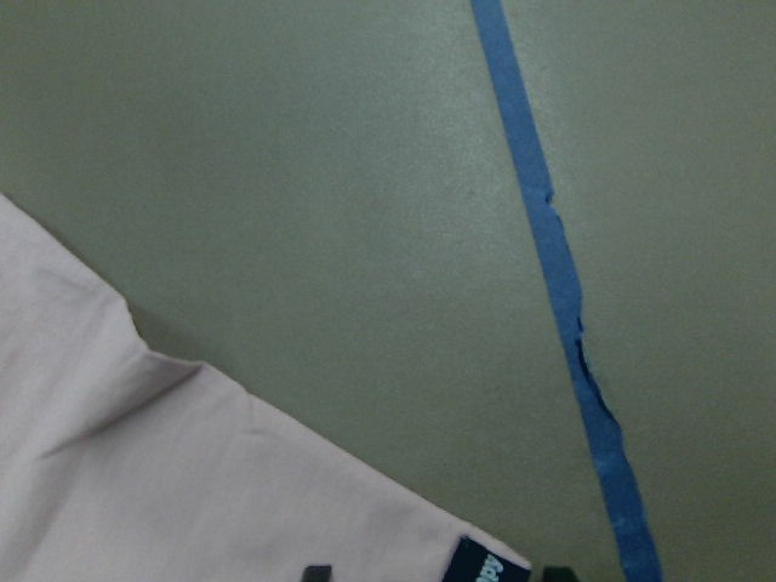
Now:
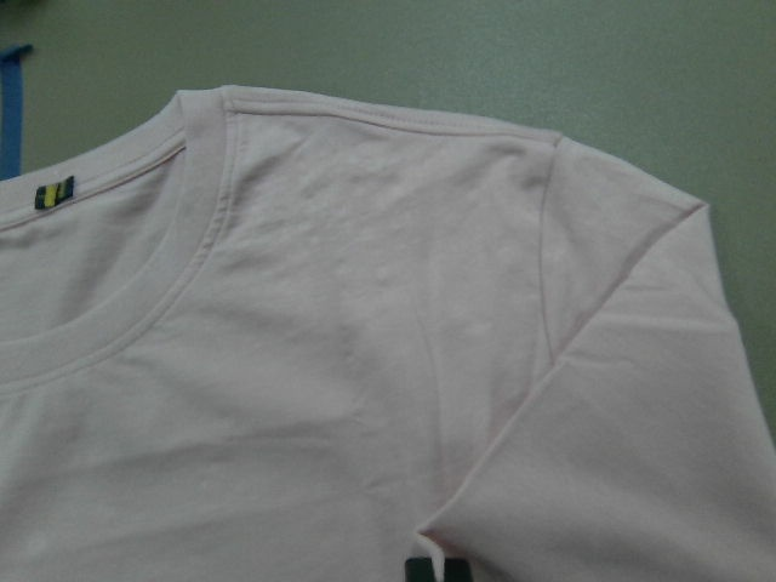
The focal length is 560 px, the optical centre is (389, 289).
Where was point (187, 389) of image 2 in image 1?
out of view
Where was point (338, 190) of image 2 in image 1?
out of view
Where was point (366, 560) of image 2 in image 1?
out of view
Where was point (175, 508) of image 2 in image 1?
out of view
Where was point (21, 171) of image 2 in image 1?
out of view
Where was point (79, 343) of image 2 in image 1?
out of view
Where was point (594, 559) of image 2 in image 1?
out of view
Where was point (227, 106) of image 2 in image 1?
out of view
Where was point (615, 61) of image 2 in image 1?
[86, 108]
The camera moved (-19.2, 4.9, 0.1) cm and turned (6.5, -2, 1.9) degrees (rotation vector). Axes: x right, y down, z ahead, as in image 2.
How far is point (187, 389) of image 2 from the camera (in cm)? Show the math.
Match in image 1: out of view, so can't triangulate
Depth by eye ≈ 19.4 cm
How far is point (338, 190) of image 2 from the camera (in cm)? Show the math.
Match in image 1: out of view, so can't triangulate
Depth by eye ≈ 21.2 cm
